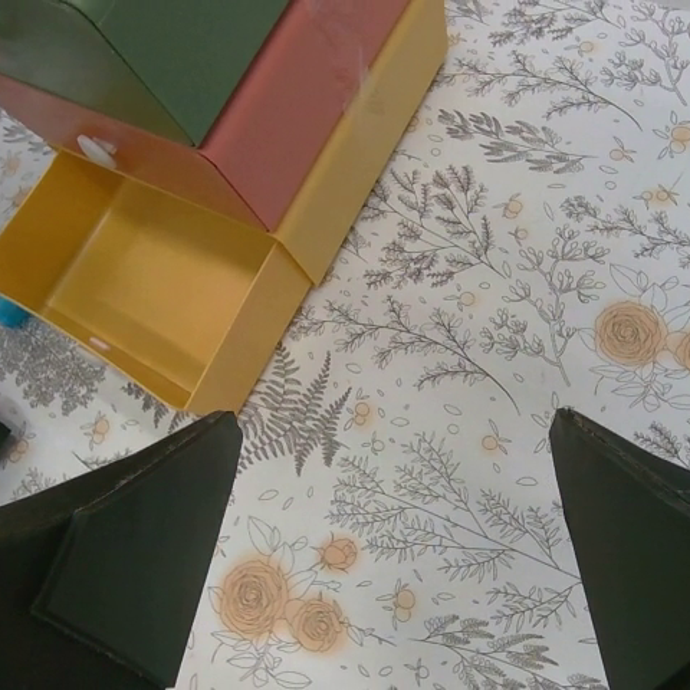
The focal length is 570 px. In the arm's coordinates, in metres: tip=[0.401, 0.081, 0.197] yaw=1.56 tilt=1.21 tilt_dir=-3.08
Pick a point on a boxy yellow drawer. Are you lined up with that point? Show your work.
Boxy yellow drawer: pixel (178, 293)
Where the gripper would land if it went straight down: (454, 489)
Offset right in the image ≈ -0.185 m
Offset up in the image ≈ 0.133 m
Image right, in the arm's axes = (cos(yaw), sin(yaw)) = (cos(1.56), sin(1.56)) = (0.011, 1.000)
Image up, in the arm's axes = (-sin(yaw), cos(yaw)) = (-1.000, 0.011)
Move = offset right · image right + offset up · image up = -0.185 · (0.011, 1.000) + 0.133 · (-1.000, 0.011) = (-0.135, -0.184) m
New position = tip + move = (0.401, 0.081) + (-0.135, -0.184) = (0.266, -0.103) m
Distance to move = √((-0.135)² + (-0.184)²) = 0.228 m
Lined up (within 0.02 m)? 0.228 ≥ 0.02, so no
